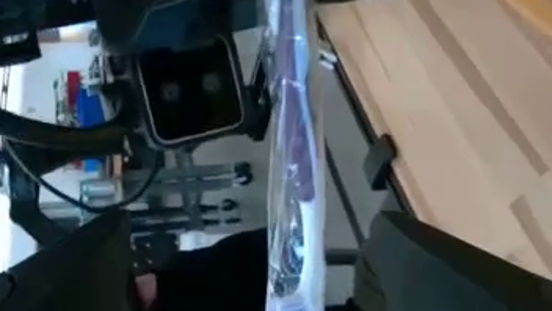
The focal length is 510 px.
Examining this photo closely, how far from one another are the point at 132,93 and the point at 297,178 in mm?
106

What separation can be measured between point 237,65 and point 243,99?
0.016 meters

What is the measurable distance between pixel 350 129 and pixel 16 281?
53.5 centimetres

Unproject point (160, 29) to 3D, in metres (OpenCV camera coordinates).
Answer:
(-0.041, -0.045, 0.177)

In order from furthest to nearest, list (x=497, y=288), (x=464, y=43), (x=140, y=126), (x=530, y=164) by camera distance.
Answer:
1. (x=464, y=43)
2. (x=530, y=164)
3. (x=140, y=126)
4. (x=497, y=288)

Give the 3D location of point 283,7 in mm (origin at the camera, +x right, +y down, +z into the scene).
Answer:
(1, -36, 123)

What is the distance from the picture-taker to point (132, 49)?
0.176 m

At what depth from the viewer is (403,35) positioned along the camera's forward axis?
481mm

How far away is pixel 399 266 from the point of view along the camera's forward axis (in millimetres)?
99

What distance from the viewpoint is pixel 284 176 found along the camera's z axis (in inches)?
5.53

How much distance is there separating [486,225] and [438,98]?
0.359 ft

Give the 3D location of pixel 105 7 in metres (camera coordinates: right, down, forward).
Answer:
(-0.058, -0.050, 0.165)

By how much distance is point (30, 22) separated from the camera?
177 mm

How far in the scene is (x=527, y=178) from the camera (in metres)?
0.364

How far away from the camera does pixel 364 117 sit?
55.6 centimetres

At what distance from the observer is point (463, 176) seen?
42.2 centimetres

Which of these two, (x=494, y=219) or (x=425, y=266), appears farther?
(x=494, y=219)

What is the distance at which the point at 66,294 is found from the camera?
68 millimetres

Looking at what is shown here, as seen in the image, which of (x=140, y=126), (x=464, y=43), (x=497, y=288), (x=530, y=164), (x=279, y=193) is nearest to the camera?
(x=497, y=288)

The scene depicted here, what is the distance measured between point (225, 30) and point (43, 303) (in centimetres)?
15.2

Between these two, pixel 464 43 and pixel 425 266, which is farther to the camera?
pixel 464 43

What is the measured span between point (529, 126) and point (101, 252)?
0.340 metres

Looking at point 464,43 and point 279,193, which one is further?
point 464,43
